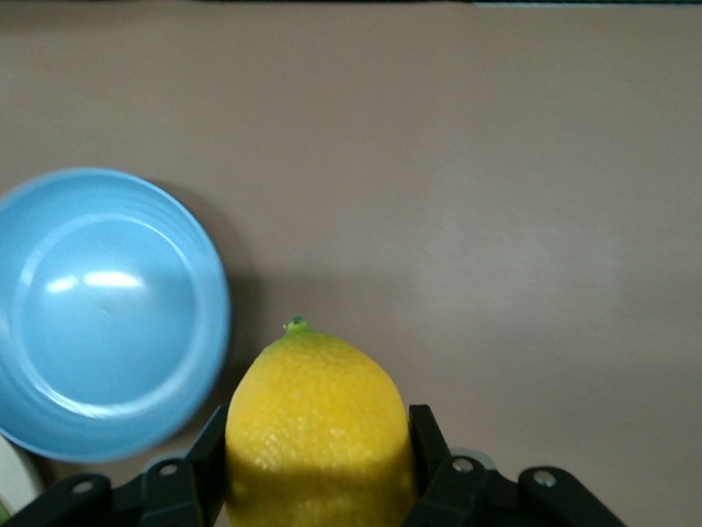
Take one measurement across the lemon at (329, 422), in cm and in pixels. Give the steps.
Physical size ≈ 5.6 cm
Edges: (227, 422), (407, 422)
Size in the image = 407 − 227 = 180 px
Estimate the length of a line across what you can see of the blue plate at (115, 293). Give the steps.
Physical size ≈ 19.5 cm
Edges: (115, 171), (115, 458)
Size in the image = 458 − 171 = 287 px
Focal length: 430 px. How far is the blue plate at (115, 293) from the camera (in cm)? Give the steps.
Distance = focal length × physical size / size in the image = 430 × 19.5 / 287 = 29.2 cm
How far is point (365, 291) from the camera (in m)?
0.307
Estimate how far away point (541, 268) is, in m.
0.303
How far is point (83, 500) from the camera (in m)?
0.098
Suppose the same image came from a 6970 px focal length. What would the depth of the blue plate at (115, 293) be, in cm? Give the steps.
Distance = focal length × physical size / size in the image = 6970 × 19.5 / 287 = 473.6 cm
